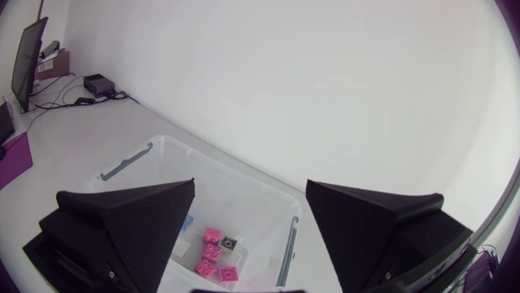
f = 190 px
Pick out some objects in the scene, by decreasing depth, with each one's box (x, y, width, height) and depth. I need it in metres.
pink toy block: [203, 228, 18, 16]; 0.324 m
clear plastic bin: [86, 136, 215, 156]; 0.307 m
pink toy block: [202, 243, 20, 19]; 0.300 m
pink toy block: [219, 266, 19, 16]; 0.271 m
pink toy block: [194, 259, 22, 20]; 0.267 m

